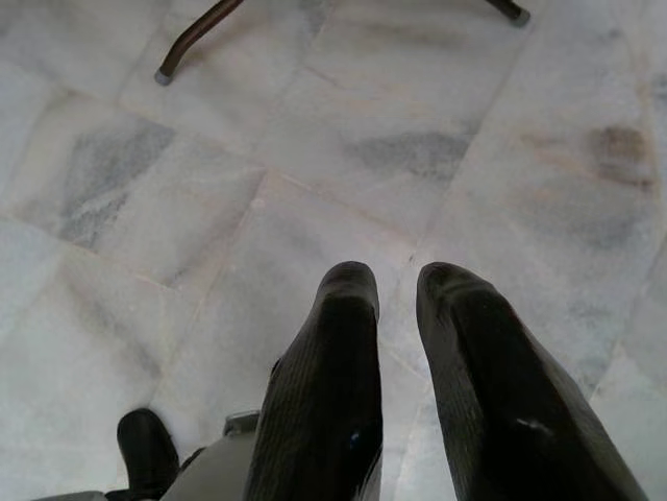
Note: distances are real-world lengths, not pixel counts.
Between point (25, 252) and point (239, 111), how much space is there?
443 mm

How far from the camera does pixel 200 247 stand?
0.695 meters

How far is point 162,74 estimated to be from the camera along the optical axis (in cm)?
74.6

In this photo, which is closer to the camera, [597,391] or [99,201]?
[597,391]

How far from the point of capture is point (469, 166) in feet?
2.271

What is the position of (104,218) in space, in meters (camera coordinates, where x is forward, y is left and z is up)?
(0.721, 0.395, 0.045)

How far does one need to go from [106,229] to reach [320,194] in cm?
37.2

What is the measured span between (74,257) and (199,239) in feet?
0.727

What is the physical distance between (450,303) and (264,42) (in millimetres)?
799

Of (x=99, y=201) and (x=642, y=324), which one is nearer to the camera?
(x=642, y=324)

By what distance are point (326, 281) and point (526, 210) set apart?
0.662 meters

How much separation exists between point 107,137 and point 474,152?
25.41 inches

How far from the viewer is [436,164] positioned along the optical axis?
69.6cm

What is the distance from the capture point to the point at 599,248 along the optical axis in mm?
659

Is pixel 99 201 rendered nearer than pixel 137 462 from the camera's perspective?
No

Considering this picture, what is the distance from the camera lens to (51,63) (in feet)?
2.701

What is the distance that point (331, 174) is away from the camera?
2.308ft

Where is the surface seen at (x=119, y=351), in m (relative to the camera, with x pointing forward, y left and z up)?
(0.673, 0.345, -0.171)

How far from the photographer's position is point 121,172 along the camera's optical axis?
0.736 metres

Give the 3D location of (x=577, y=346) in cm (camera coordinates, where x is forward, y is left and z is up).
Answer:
(63.7, -37.2, -15.4)

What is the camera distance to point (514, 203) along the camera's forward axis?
0.678 metres
